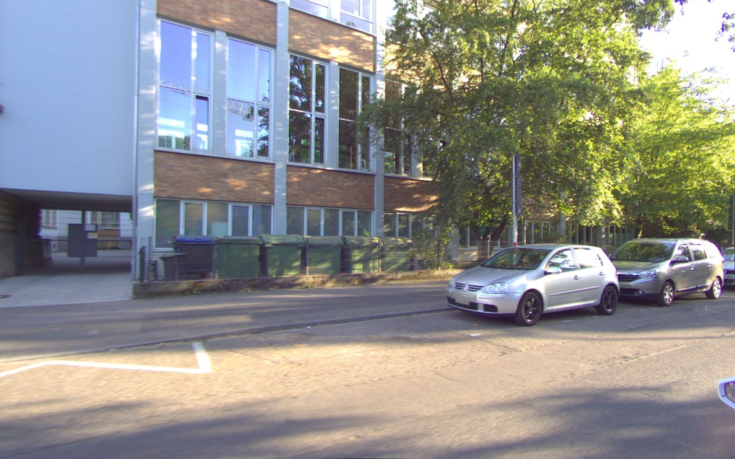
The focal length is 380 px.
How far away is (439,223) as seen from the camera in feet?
52.0

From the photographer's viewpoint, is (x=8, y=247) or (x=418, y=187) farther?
(x=418, y=187)

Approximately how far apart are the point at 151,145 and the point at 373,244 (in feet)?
26.5

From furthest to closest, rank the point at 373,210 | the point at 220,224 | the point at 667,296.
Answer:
1. the point at 373,210
2. the point at 220,224
3. the point at 667,296

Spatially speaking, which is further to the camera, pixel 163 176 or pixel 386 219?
pixel 386 219

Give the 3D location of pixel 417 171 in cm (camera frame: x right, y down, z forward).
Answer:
(229, -283, 1844)

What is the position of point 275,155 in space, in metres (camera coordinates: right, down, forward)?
(-3.73, -2.92, 14.80)

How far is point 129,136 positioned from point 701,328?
16925 mm

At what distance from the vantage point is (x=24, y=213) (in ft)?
49.9

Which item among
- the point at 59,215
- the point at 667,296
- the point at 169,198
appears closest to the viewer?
the point at 667,296

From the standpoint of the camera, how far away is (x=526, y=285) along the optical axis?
22.3 feet

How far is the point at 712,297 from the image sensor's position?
419 inches

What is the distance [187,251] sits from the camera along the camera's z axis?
476 inches

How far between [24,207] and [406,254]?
15389 millimetres

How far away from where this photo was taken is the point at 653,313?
8.12m

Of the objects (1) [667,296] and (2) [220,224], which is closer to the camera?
(1) [667,296]

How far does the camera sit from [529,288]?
23.3 feet

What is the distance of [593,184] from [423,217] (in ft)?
24.4

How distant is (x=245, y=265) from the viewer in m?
10.5

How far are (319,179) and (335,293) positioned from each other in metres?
7.14

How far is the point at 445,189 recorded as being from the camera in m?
13.6

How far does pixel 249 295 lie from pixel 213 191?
5903 mm

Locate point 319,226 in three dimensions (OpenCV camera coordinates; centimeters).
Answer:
(-214, -25, 1598)
